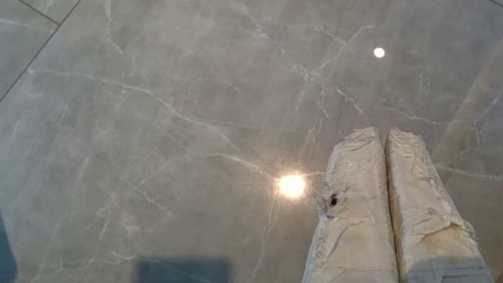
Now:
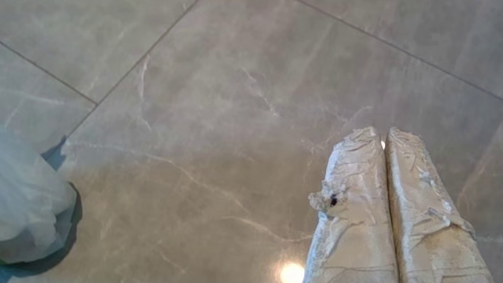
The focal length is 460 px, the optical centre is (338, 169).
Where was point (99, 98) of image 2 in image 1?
[61, 17]
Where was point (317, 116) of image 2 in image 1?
[310, 37]
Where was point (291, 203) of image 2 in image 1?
[284, 139]
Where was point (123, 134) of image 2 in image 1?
[93, 60]
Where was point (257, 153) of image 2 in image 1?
[244, 81]
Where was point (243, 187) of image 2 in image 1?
[230, 121]
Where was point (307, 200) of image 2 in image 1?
[302, 135]
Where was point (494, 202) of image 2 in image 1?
out of view
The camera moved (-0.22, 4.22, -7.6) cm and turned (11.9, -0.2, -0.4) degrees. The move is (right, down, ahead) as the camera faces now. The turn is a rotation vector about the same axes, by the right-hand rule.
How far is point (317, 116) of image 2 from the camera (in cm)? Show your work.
Match in image 1: (310, 37)
Lens distortion: small
With the camera's turn undone = (310, 37) rotated by (-11.9, 0.2, 0.4) degrees = (313, 136)
Shift in y = 136 - 116 = 20 px
Pixels from centre = 136 - 169 = -33 px
Depth = (focal length * move down - pixels from centre * move ahead) / shift = (460 * 4.22 - (-33) * (-7.6)) / 20 = (1941.2 - 250.8) / 20 = 1690.4 / 20 = 84.5 cm
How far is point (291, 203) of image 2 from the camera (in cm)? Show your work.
Match in image 1: (284, 139)
Lens distortion: small
With the camera's turn undone = (284, 139) rotated by (-11.9, 0.2, 0.4) degrees = (285, 235)
Shift in y = 235 - 203 = 32 px
Pixels from centre = 235 - 169 = 66 px
Depth = (focal length * move down - pixels from centre * move ahead) / shift = (460 * 4.22 - 66 * (-7.6)) / 32 = (1941.2 - (-501.6)) / 32 = 2442.8 / 32 = 76.3 cm
